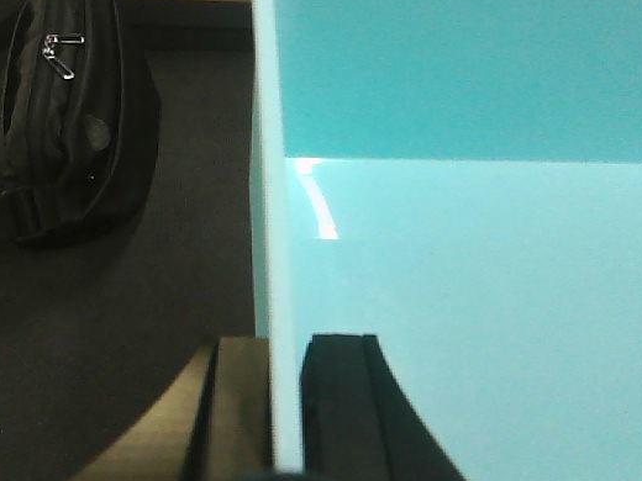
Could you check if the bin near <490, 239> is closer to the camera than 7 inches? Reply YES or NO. NO
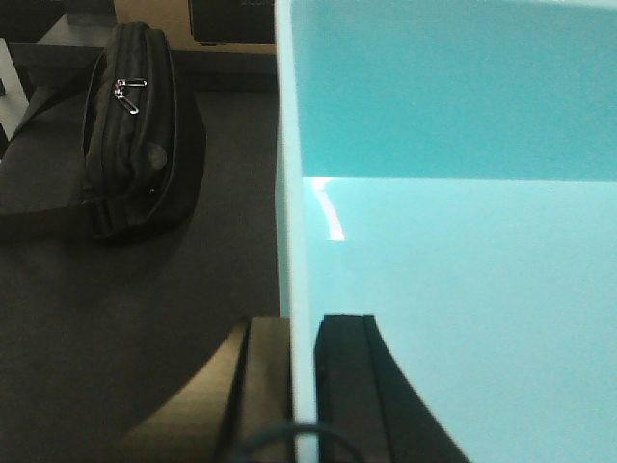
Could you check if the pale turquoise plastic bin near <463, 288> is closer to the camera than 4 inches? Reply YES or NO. NO
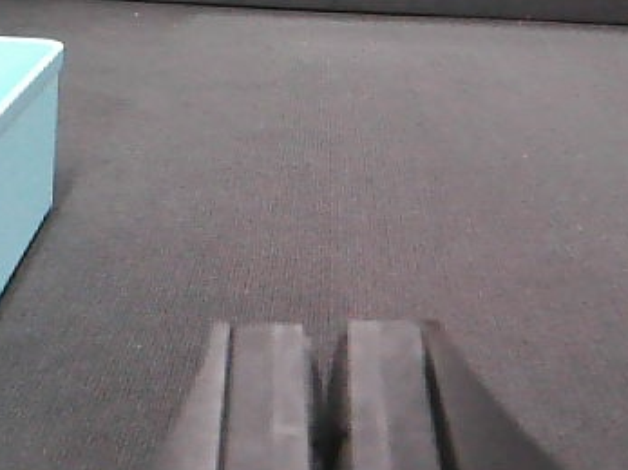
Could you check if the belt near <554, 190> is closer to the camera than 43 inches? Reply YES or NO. YES
